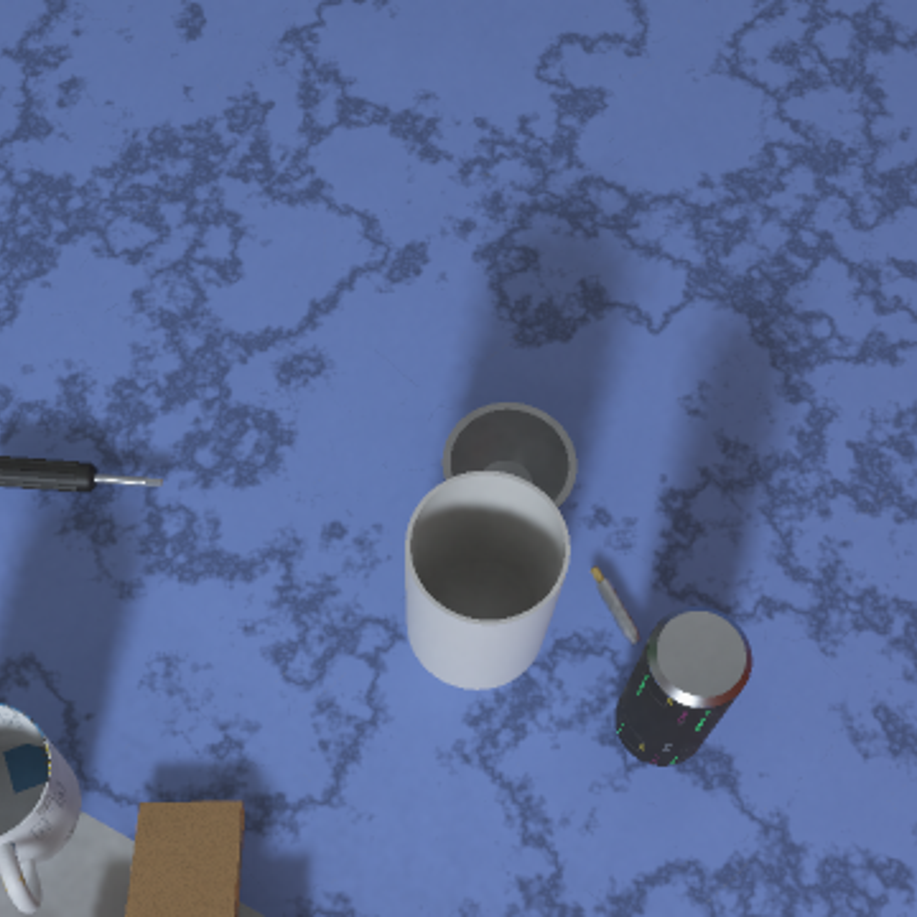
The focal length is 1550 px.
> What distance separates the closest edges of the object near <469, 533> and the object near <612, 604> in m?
0.033
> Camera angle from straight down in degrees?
24
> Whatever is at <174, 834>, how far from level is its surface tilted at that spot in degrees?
22
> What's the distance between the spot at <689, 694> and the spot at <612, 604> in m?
0.155
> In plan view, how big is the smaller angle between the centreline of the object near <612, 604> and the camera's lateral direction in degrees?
63
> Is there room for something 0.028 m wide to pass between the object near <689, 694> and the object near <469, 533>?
Yes.
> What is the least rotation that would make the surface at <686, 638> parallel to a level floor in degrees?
0
